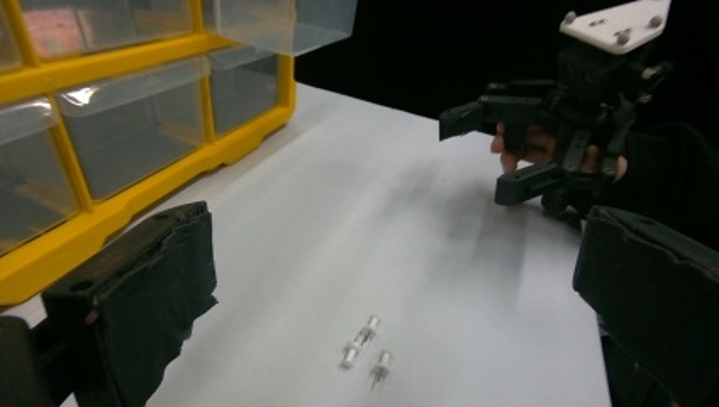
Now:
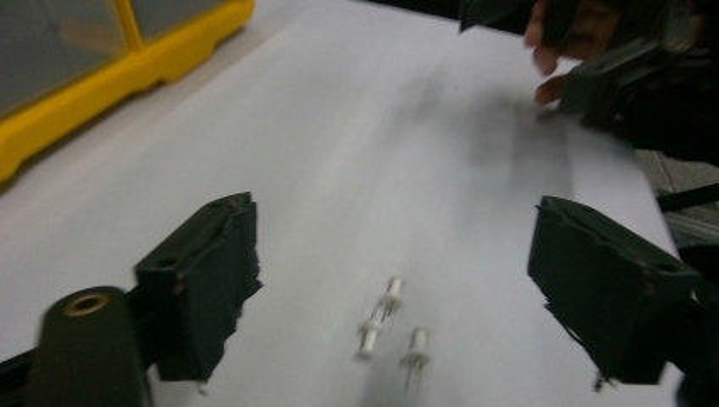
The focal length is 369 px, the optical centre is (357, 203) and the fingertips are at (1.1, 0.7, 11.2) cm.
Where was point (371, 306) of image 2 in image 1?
[355, 334]
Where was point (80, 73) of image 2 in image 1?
[172, 158]
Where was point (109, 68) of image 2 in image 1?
[191, 155]
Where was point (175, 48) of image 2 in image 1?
[236, 141]
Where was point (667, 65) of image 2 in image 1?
[566, 178]
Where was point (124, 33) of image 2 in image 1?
[204, 130]
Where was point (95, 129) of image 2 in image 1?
[175, 197]
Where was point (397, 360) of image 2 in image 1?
[368, 370]
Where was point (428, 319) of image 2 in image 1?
[394, 347]
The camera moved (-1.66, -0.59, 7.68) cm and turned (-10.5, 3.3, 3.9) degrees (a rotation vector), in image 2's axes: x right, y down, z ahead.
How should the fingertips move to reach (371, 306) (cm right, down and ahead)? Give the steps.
Same point in image 1: (355, 334)
Lens distortion: small
Corrected for the turn = (355, 334) rotated by (10.5, -3.3, -3.9) degrees = (341, 262)
Shift in y = 262 - 306 = -44 px
Pixels from centre = 262 - 203 = 59 px
Depth = (focal length * move down - pixels from centre * move ahead) / shift = (369 * (-0.59) - 59 * 7.68) / (-44) = (-217.71 - 453.12) / (-44) = -670.83 / (-44) = 15.2 cm
Right of the camera = (x - centre x) * depth / focal length = (371 - 357) * 15.2 / 369 = 0.6 cm
Down from the camera = (y - centre y) * depth / focal length = (306 - 203) * 15.2 / 369 = 4.2 cm
From the fingertips = (right, down, depth) - fingertips = (0.6, 4.2, 15.2) - (1.1, 0.7, 11.2) = (-0.5, 3.5, 4.0) cm
Would closing now pinch that exact spot? no
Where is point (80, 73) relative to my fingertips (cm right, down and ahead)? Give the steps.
Same point in image 1: (172, 158)
Lens distortion: small
Corrected for the turn = (172, 158) rotated by (10.5, -3.3, -3.9) degrees = (132, 99)
Shift in x = 132 - 80 = 52 px
Pixels from centre = 132 - 357 = -225 px
Depth = (focal length * move right - pixels from centre * move ahead) / shift = (369 * (-1.66) - (-225) * 7.68) / 52 = (-612.54 - (-1728)) / 52 = 1115.46 / 52 = 21.5 cm
Right of the camera ≈ -16.4 cm
Down from the camera ≈ -7.6 cm
From the fingertips = (right, down, depth) - fingertips = (-16.4, -7.6, 21.5) - (1.1, 0.7, 11.2) = (-17.5, -8.3, 10.3) cm
Would closing now pinch that exact spot? no
